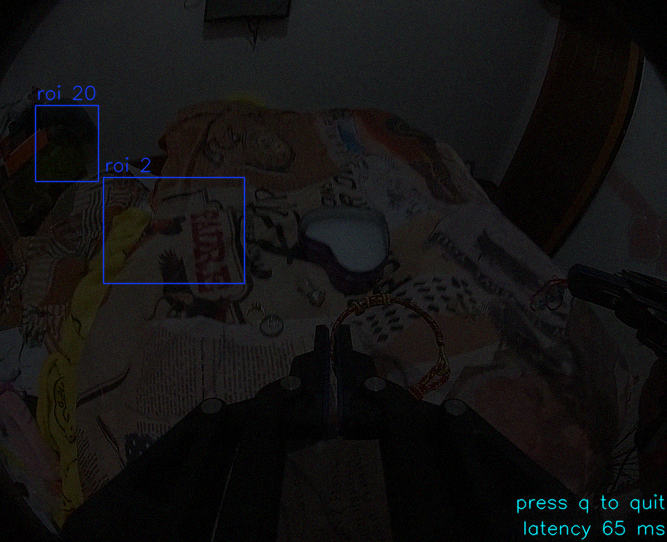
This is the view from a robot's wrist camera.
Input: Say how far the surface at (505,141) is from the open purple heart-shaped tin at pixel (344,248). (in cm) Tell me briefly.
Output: 224.3 cm or so.
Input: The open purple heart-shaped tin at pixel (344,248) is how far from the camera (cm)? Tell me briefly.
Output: Somewhere near 26.5 cm.
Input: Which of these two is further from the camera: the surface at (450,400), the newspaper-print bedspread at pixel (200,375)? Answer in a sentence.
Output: That would be the newspaper-print bedspread at pixel (200,375).
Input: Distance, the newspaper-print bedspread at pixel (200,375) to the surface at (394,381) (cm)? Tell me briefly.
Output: Estimated: 15.0 cm.
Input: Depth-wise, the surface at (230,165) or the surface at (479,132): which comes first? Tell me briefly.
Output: Closer: the surface at (230,165)
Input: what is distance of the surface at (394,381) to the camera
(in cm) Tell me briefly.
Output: 16.1 cm from the camera.
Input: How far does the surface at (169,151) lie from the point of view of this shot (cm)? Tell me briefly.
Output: Somewhere near 41.8 cm.
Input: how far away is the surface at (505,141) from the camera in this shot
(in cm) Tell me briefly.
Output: Looks like 161.3 cm.
